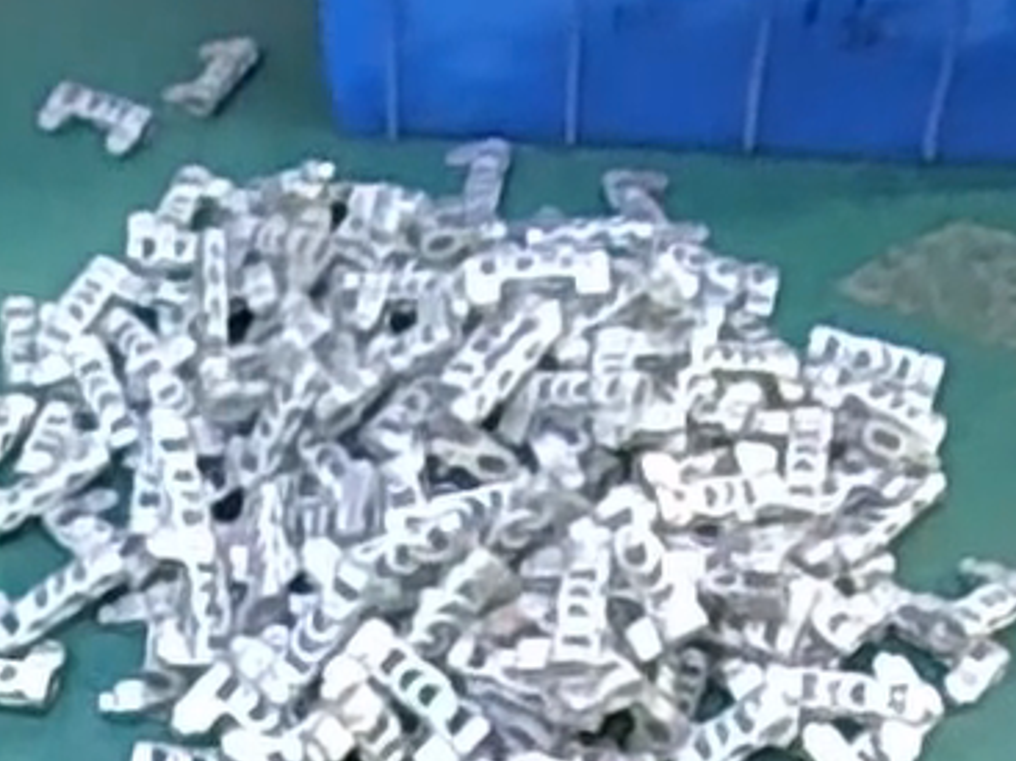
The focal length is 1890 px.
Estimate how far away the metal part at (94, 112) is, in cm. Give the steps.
Opposite edges: (43, 101), (144, 137)
Actual size ≈ 2.9 cm
Apparent size = √((144 − 43)² + (137 − 101)²) = 107 px
Distance from the camera = focal length × actual size ÷ apparent size = 1890 × 2.9 ÷ 107 = 51.2 cm
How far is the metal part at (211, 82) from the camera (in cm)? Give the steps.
Opposite edges: (248, 35), (185, 112)
Actual size ≈ 2.7 cm
Apparent size = √((248 − 185)² + (112 − 35)²) = 99 px
Distance from the camera = focal length × actual size ÷ apparent size = 1890 × 2.7 ÷ 99 = 51.5 cm
